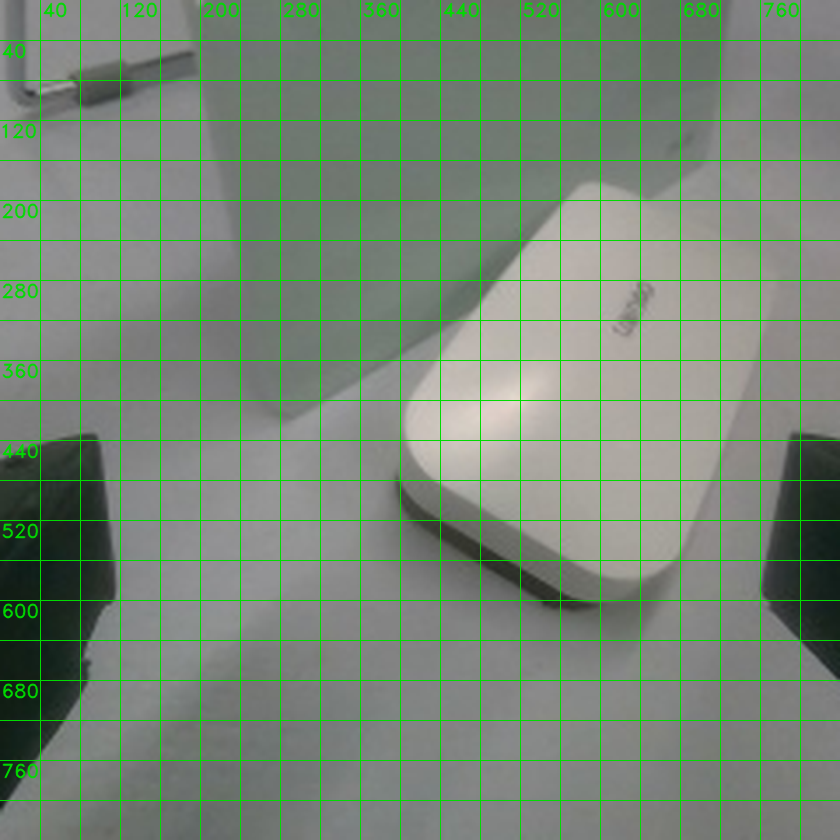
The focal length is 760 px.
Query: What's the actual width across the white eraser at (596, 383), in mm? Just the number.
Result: 62
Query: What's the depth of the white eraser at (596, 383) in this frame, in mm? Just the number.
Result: 170
